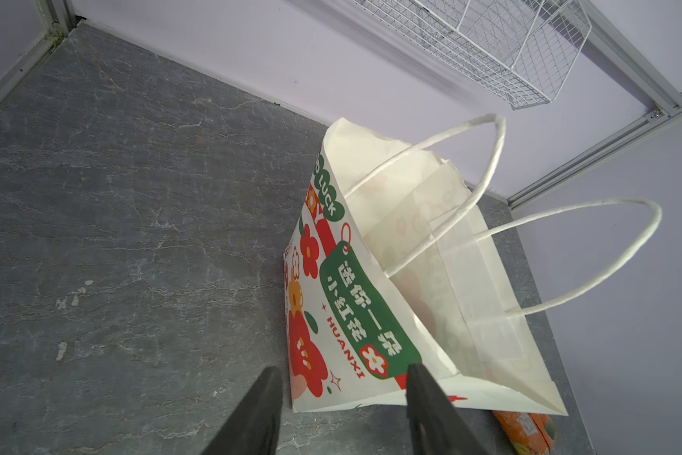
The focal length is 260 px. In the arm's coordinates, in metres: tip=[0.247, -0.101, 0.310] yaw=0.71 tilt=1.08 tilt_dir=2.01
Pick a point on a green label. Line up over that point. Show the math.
Green label: at (366, 313)
Where the gripper would land: (225, 400)
Error right in the picture ≈ 0.055 m
Error up in the picture ≈ 0.045 m
Picture right, in the arm's axes = (cos(yaw), sin(yaw)) = (cos(0.71), sin(0.71)) = (0.758, 0.652)
Picture up, in the arm's axes = (-sin(yaw), cos(yaw)) = (-0.652, 0.758)
Move = error right × picture right + error up × picture up = 0.055 × (0.758, 0.652) + 0.045 × (-0.652, 0.758) = (0.012, 0.070) m
New position = tip + move = (0.247, -0.101) + (0.012, 0.070) = (0.259, -0.031) m
Distance to move = √(0.012² + 0.070²) = 0.071 m
Already lined up (within 0.02 m)? 0.071 ≥ 0.02, so no
